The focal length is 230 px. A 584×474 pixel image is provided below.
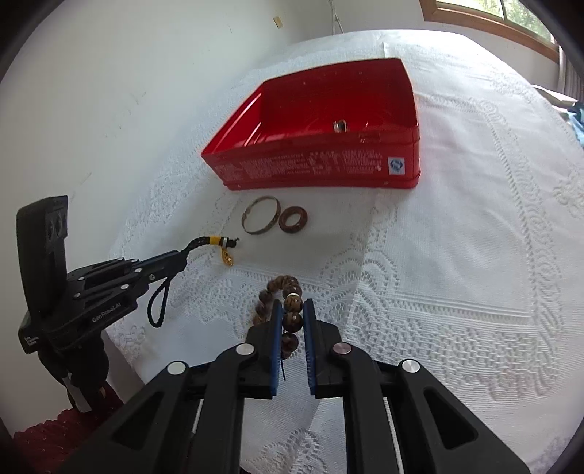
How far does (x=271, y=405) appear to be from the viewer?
0.480 ft

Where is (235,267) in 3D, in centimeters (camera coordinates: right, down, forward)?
(-5.9, 1.8, 22.9)

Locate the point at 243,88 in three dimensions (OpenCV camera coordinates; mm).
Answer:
(-159, -526, 584)

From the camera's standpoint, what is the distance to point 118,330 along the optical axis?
27.3 cm

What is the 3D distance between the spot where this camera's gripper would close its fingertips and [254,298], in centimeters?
8.1

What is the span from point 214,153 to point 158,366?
0.863ft

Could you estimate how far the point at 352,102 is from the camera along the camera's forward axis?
11.88 inches

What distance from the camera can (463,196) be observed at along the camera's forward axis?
0.162m

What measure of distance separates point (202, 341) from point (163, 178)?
0.433 m

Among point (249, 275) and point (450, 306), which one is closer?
point (450, 306)

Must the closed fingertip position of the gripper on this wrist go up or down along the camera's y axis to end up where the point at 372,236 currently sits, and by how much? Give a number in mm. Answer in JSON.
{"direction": "up", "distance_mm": 48}

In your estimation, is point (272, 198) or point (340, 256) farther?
point (272, 198)

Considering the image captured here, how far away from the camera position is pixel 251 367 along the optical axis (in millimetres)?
71

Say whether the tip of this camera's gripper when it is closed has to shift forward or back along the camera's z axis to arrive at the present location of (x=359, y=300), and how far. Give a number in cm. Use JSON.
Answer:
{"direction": "forward", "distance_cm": 3.4}

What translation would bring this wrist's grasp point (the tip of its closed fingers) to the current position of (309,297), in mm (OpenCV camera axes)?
(13, 3, 53)

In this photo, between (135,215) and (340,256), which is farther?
(135,215)

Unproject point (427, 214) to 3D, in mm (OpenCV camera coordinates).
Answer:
(121, -31, 172)

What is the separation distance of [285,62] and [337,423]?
3.081ft

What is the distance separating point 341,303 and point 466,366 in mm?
112

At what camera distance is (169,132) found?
0.548 meters

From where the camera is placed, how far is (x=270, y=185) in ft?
0.862

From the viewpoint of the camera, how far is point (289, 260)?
0.207 meters

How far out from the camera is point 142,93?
0.427m

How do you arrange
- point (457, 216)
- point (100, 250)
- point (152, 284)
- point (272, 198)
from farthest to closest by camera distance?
point (100, 250) > point (152, 284) > point (272, 198) > point (457, 216)

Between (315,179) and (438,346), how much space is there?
0.635ft

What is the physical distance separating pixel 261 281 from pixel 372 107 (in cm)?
30.0

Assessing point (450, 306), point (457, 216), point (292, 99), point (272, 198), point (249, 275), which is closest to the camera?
point (450, 306)
